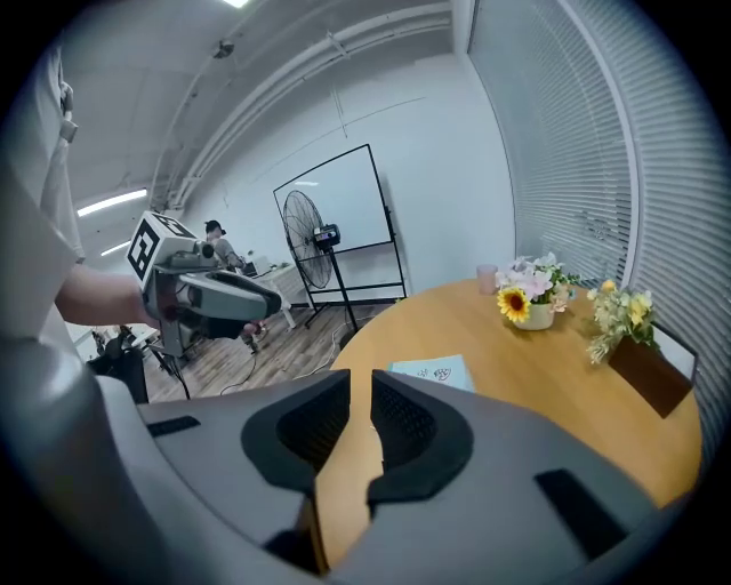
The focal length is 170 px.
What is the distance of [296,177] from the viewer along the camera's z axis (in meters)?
1.729

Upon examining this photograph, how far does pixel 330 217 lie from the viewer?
5.950 feet

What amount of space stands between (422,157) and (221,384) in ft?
11.356

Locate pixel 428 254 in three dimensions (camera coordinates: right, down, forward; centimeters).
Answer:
(75.5, -38.6, 188.3)

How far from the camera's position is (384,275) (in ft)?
7.030

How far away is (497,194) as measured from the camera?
4.342ft

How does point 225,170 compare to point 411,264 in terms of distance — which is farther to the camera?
point 225,170

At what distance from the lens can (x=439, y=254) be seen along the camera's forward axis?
1.838 m

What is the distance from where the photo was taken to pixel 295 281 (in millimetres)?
2493

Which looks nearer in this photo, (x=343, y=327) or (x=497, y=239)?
(x=497, y=239)

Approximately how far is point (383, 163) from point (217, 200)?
3.625 metres

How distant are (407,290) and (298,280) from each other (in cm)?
159.9

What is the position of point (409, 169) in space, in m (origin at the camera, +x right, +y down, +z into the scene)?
(0.490, -1.244, 1.576)

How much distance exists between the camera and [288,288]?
237.5cm

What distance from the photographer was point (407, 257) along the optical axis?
200.3 cm

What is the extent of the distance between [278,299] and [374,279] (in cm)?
205.0
